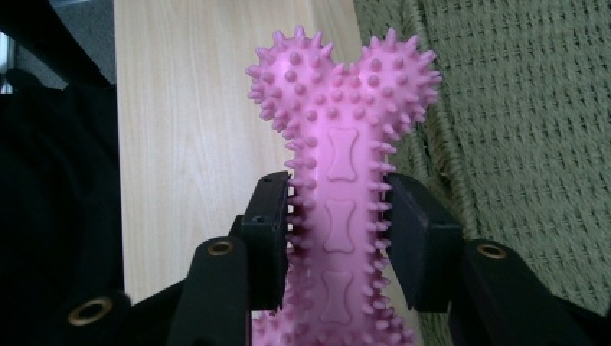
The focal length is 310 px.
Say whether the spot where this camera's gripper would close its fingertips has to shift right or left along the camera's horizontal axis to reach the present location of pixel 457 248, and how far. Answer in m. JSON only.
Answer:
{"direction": "right", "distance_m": 0.025}

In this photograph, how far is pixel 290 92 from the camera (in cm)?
8.3

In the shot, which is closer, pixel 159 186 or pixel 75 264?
pixel 159 186

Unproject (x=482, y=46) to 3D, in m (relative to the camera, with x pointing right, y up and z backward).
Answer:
(0.159, 0.113, -0.279)

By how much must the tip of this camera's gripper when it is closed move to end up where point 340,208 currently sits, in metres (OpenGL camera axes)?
(0.000, -0.002, 0.034)

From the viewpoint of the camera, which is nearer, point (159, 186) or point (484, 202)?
point (484, 202)

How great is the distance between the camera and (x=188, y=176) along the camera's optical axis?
0.286m

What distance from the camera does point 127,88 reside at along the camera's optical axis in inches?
12.25

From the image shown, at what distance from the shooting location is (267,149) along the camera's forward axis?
28.4 centimetres

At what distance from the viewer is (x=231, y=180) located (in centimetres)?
28.1

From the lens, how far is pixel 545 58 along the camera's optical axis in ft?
0.891

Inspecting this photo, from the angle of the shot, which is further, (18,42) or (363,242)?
(18,42)

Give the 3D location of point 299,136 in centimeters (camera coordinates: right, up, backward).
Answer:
(-0.2, 1.0, -8.4)

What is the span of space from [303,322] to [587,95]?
1.040 feet

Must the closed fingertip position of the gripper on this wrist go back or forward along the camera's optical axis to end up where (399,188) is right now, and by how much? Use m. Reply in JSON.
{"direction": "back", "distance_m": 0.028}

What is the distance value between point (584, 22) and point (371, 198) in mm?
331

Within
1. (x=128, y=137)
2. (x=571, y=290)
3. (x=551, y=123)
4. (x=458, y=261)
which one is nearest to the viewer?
(x=458, y=261)

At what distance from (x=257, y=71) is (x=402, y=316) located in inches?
8.95

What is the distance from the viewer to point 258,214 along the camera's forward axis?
7.2 cm

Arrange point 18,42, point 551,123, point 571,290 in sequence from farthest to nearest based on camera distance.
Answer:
point 18,42
point 551,123
point 571,290

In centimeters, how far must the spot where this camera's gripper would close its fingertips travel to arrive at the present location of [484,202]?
19.7

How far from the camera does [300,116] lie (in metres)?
0.083

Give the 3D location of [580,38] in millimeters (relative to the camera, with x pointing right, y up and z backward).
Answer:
(240, 117, -272)

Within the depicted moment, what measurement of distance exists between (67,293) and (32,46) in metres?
0.361

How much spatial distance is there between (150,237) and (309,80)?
253 millimetres

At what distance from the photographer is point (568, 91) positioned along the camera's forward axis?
0.263 metres
